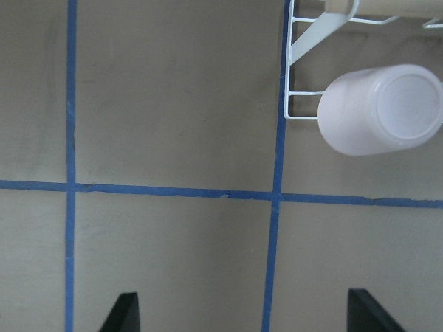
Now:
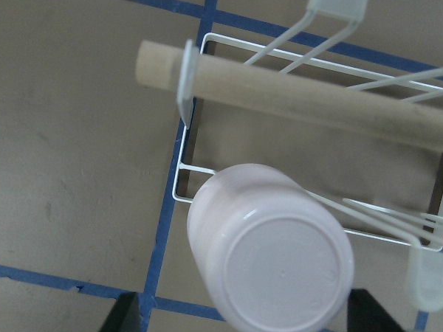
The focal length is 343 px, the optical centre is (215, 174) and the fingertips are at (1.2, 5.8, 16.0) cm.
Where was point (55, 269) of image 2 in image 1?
[209, 184]
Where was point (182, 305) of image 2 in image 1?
[301, 196]
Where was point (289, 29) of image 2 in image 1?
out of view
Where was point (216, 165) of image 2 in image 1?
[312, 89]
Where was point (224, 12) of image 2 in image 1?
out of view
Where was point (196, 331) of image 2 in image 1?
[313, 213]
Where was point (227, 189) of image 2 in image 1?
[357, 78]
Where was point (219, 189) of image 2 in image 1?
[348, 83]
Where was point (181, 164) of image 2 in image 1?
[290, 91]
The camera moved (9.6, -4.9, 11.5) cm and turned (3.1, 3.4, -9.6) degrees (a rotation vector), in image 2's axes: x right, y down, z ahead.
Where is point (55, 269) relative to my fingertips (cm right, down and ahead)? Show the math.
Same point in image 1: (209, 184)
Lens distortion: small
Without the rotation = (209, 184) rotated by (-3.1, -3.4, 9.6) degrees = (185, 200)
Parallax in x = 185 - 55 = 130 px
Pixels from centre = 185 - 215 = -30 px
Depth = (focal length · move right - pixels from centre · move ahead) / parallax = (343 · 9.6 - (-30) · 11.5) / 130 = (3292.8 - (-345)) / 130 = 3637.8 / 130 = 28.0 cm
Right of the camera = (x - centre x) · depth / focal length = (55 - 215) · 28.0 / 343 = -13.1 cm
Down from the camera = (y - centre y) · depth / focal length = (269 - 174) · 28.0 / 343 = 7.8 cm
Offset = (right, down, depth) - fingertips = (-13.1, 7.8, 28.0) - (1.2, 5.8, 16.0) = (-14.3, 2.0, 12.0) cm
Would closing now pinch that exact spot? no
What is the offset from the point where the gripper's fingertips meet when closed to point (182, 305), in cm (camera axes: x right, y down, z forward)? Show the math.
Same point in image 1: (301, 196)
Lens distortion: small
Without the rotation = (301, 196) rotated by (-3.1, -3.4, 9.6) degrees = (274, 227)
Parallax in x = 274 - 182 = 92 px
Pixels from centre = 274 - 215 = 59 px
Depth = (focal length · move right - pixels from centre · move ahead) / parallax = (343 · 9.6 - 59 · 11.5) / 92 = (3292.8 - 678.5) / 92 = 2614.3 / 92 = 28.4 cm
Right of the camera = (x - centre x) · depth / focal length = (182 - 215) · 28.4 / 343 = -2.7 cm
Down from the camera = (y - centre y) · depth / focal length = (305 - 174) · 28.4 / 343 = 10.8 cm
Offset = (right, down, depth) - fingertips = (-2.7, 10.8, 28.4) - (1.2, 5.8, 16.0) = (-3.9, 5.0, 12.4) cm
Would closing now pinch that exact spot? no
